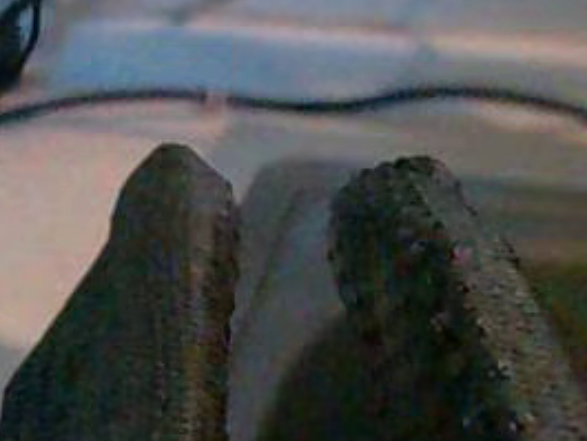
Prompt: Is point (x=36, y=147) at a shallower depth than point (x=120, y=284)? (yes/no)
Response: no

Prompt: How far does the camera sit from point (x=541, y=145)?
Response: 37.0 centimetres

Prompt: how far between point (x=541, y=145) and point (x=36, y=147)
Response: 20.9 centimetres

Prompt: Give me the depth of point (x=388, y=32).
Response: 38.4 centimetres

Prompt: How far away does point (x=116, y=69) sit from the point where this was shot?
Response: 40.4 centimetres

